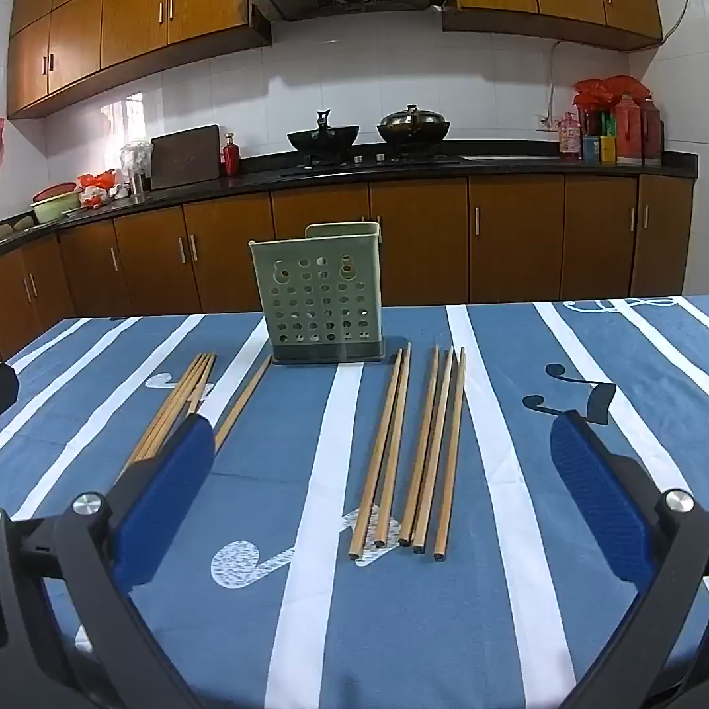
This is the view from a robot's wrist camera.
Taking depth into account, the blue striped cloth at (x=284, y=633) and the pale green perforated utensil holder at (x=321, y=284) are 31.7 centimetres apart.
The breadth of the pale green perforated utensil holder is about 12.7 centimetres.
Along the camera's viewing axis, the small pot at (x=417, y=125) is 155.4 centimetres out.
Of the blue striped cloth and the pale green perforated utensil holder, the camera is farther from the pale green perforated utensil holder.
